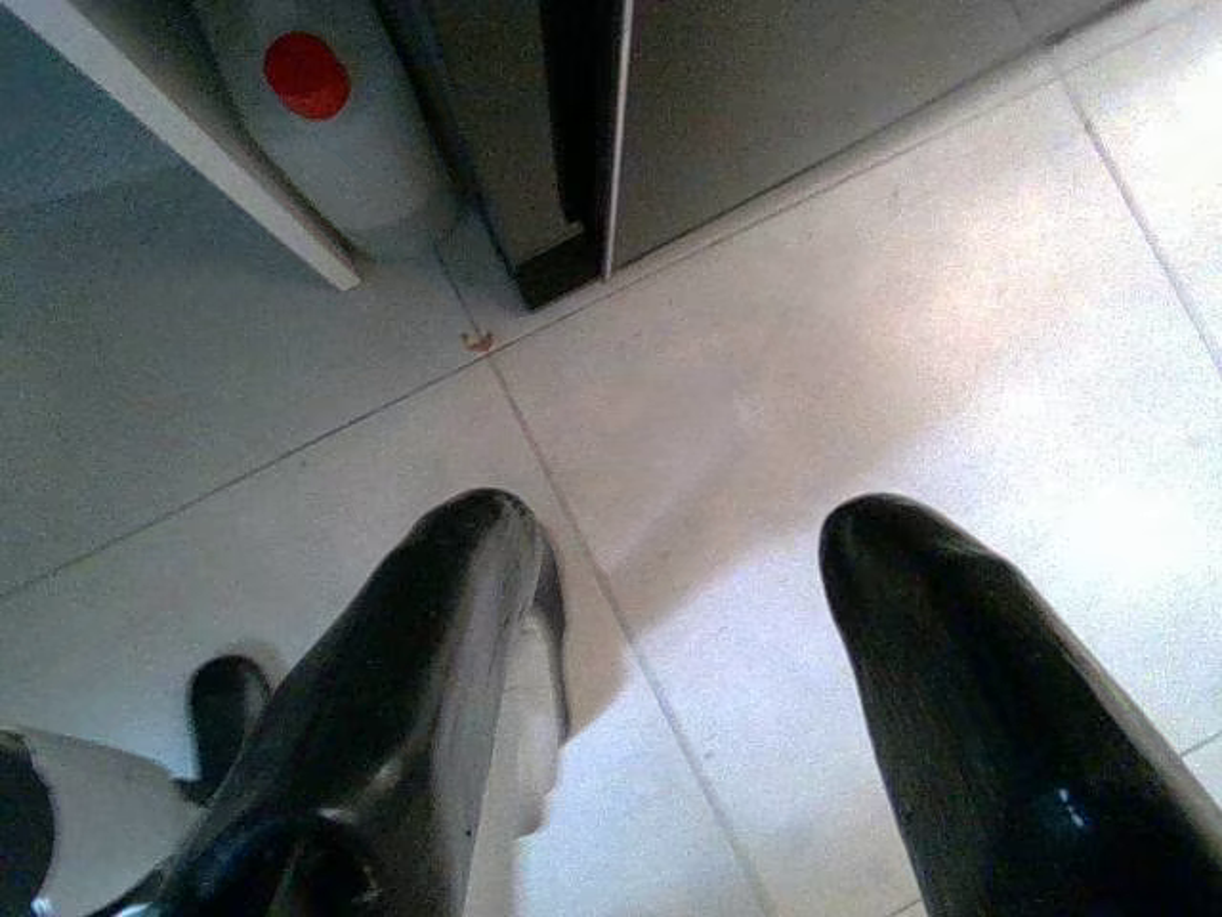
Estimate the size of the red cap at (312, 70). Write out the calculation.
Real size ≈ 4.5 cm
Edges: (280, 103), (333, 50)
Size in the image = √((333 - 280)² + (103 - 50)²) = 75 px
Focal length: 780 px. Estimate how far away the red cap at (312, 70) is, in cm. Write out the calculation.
Distance from the camera = focal length × real size / size in the image = 780 × 4.5 / 75 = 46.8 cm
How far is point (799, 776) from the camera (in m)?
0.649
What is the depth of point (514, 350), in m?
0.651
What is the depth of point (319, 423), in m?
0.643
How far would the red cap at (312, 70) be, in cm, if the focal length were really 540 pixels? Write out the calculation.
Distance from the camera = focal length × real size / size in the image = 540 × 4.5 / 75 = 32.4 cm
